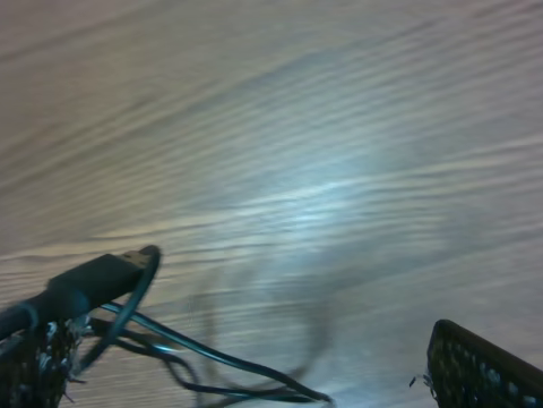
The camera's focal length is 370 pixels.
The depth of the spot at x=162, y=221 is 0.33m.
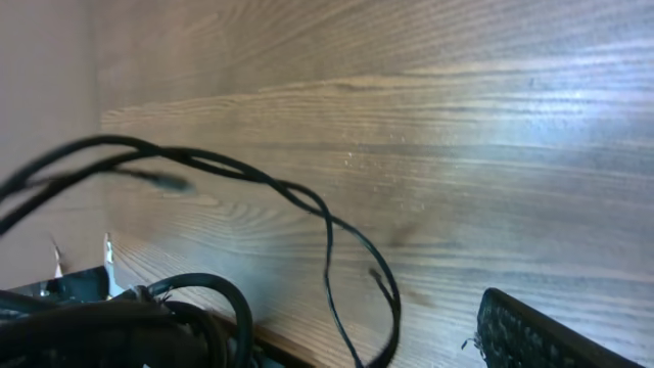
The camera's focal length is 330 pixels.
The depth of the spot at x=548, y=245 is 0.27m.
